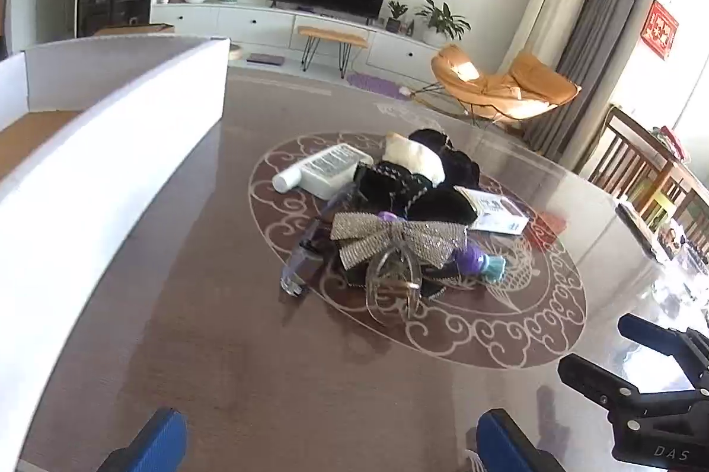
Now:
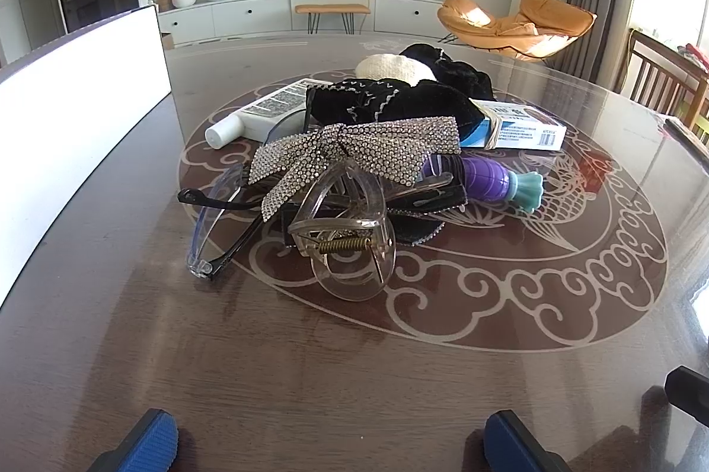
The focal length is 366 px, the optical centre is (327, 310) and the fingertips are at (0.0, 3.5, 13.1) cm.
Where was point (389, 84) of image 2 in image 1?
[419, 179]
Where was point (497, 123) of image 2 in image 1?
[480, 213]
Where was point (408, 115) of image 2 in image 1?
[437, 216]
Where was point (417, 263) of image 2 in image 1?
[422, 307]
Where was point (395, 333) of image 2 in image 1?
[410, 347]
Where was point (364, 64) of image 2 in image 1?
[394, 146]
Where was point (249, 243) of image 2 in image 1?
[320, 277]
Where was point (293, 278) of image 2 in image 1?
[349, 304]
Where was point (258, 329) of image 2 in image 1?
[328, 334]
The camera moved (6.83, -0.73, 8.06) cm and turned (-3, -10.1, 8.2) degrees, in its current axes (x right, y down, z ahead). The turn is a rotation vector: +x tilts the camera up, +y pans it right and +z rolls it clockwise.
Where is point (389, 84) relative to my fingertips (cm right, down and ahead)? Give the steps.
Same point in image 1: (419, 179)
Lens distortion: large, but it has little effect on this depth
Without the rotation = (419, 179) rotated by (3, 10.1, -8.2) degrees = (471, 131)
Shift in x = 471 - 389 = 82 px
Pixels from centre = 471 - 327 = 144 px
Depth = (focal length * move right - pixels from centre * move ahead) / shift = (366 * 6.83 - 144 * 8.06) / 82 = (2499.78 - 1160.64) / 82 = 1339.14 / 82 = 16.3 cm
Right of the camera: about 3.2 cm
Down from the camera: about -11.8 cm
From the fingertips = (right, down, depth) - fingertips = (3.2, -11.8, 16.3) - (0.0, 3.5, 13.1) = (3.2, -15.3, 3.2) cm
Would closing now pinch that exact spot? no
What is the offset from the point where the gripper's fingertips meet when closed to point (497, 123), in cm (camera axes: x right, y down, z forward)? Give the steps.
Same point in image 1: (480, 213)
Lens distortion: too large to triangulate
Depth: about 20.0 cm
Right of the camera: about 11.2 cm
Down from the camera: about -12.4 cm
From the fingertips = (right, down, depth) - fingertips = (11.2, -12.4, 20.0) - (0.0, 3.5, 13.1) = (11.2, -15.9, 6.9) cm
Would closing now pinch that exact spot? no
